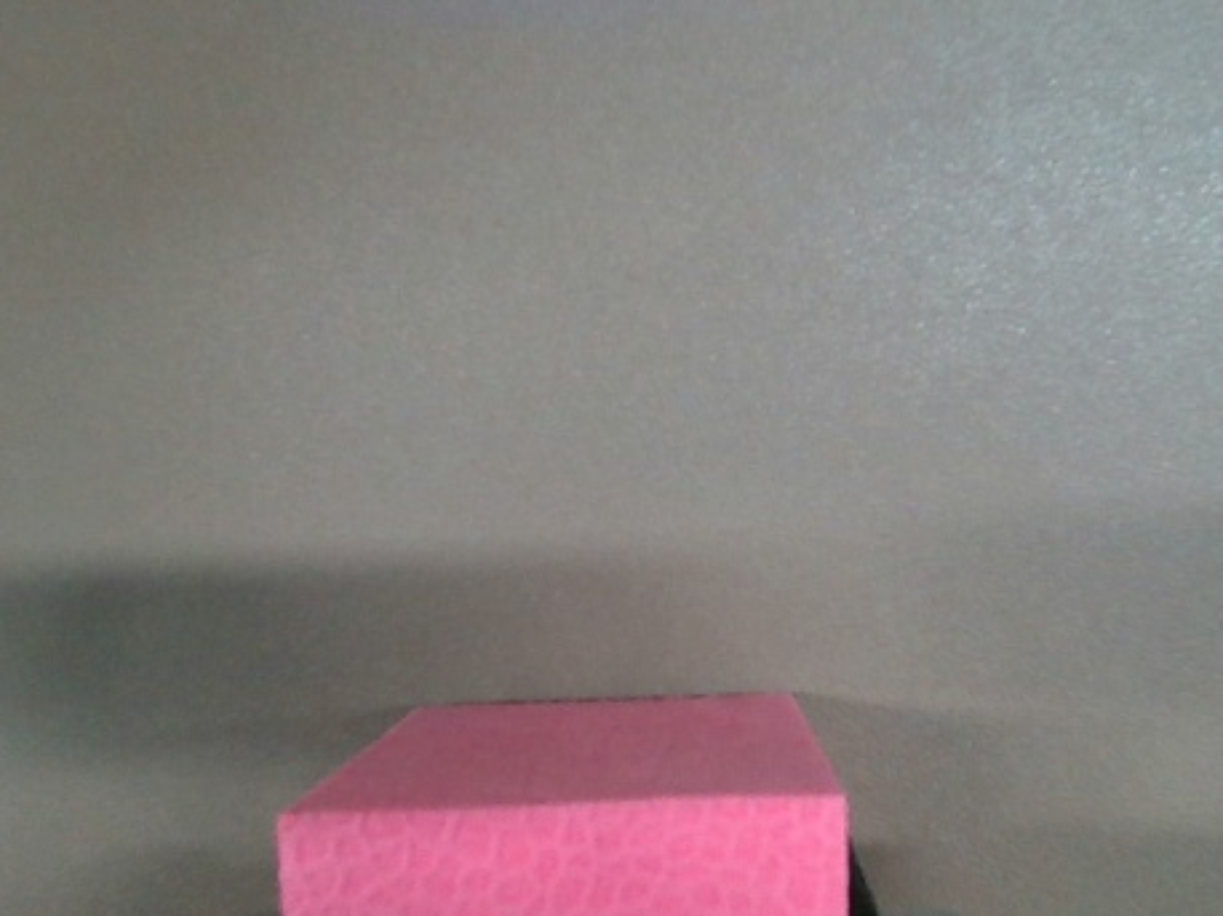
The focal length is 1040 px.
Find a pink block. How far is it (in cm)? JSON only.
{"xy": [583, 898], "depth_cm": 10.6}
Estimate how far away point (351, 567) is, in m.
0.173
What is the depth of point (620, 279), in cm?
16.7
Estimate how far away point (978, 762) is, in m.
0.167
